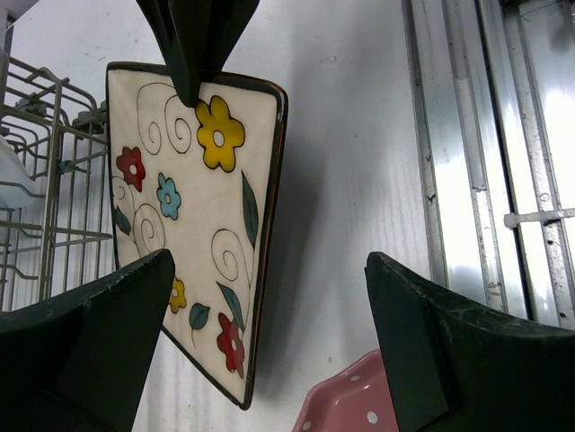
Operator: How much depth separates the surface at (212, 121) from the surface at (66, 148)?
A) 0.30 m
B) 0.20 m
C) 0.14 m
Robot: B) 0.20 m
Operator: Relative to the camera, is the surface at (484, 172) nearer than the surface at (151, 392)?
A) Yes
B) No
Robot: A) Yes
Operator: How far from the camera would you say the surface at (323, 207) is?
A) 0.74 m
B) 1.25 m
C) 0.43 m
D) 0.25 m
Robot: D) 0.25 m
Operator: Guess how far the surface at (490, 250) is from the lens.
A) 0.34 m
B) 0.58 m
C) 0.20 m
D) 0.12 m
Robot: C) 0.20 m
